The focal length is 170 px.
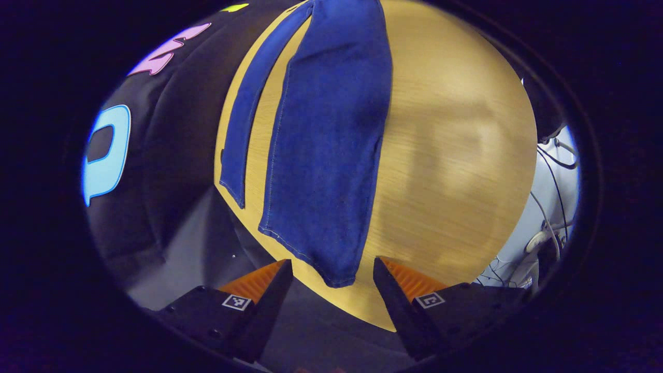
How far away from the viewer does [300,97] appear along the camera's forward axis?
190mm

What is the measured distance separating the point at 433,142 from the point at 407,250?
0.105m

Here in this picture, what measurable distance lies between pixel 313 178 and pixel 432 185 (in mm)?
125

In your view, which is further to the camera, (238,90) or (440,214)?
(238,90)

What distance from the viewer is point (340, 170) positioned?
0.531 ft

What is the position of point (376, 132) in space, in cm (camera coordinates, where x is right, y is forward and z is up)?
(3.9, 13.2, 5.5)

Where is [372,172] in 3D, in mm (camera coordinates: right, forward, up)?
(36, 141, 16)

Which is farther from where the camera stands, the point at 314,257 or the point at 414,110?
the point at 314,257

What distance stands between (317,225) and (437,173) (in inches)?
5.56

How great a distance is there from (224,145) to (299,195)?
44.4 centimetres

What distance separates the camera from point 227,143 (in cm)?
39.9

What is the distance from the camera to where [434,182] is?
10.8cm

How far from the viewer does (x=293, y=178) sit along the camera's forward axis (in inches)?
8.28

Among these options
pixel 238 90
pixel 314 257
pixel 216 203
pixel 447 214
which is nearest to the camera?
pixel 447 214

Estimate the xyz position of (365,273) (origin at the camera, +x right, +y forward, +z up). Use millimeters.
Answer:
(38, 158, -105)

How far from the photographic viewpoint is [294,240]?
0.730 ft

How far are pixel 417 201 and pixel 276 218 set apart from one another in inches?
8.12

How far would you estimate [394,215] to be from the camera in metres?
0.133

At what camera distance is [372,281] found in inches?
6.02

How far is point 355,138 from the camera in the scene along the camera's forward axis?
147 millimetres

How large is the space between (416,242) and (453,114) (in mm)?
121

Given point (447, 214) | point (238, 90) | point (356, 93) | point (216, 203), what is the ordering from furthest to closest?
point (216, 203) > point (238, 90) > point (356, 93) > point (447, 214)
